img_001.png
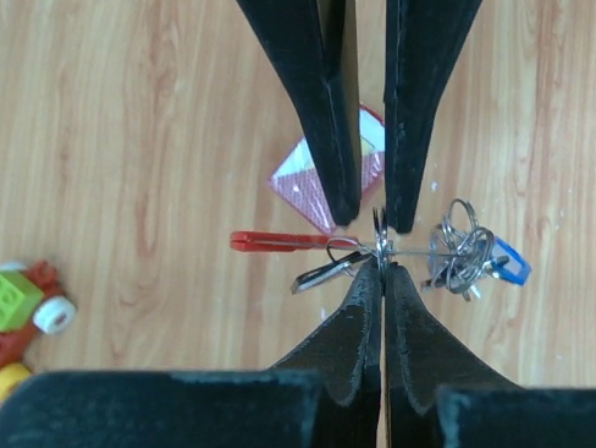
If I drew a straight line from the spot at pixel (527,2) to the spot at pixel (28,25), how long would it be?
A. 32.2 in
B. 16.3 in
B
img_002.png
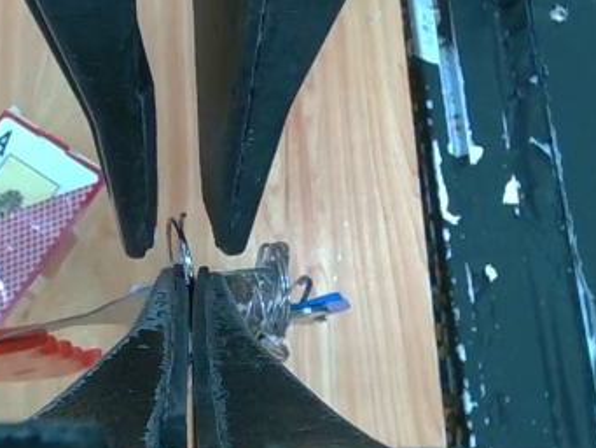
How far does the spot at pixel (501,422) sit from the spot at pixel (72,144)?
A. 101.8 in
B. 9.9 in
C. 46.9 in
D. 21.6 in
B
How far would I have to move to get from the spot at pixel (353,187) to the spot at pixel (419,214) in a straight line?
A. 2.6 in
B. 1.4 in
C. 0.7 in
B
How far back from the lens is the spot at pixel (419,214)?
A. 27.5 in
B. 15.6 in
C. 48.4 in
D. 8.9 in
B
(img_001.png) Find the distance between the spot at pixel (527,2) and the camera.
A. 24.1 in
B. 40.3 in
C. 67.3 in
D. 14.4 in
D
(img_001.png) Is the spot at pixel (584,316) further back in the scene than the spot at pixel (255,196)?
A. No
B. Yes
A
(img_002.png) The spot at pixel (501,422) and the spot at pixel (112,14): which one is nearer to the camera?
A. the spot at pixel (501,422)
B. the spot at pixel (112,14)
B
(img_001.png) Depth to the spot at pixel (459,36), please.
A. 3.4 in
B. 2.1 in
A
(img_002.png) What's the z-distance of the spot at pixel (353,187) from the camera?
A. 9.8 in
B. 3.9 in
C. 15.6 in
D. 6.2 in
C
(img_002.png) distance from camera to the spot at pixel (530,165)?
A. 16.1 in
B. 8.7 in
A
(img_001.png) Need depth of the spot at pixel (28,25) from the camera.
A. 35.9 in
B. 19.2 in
B
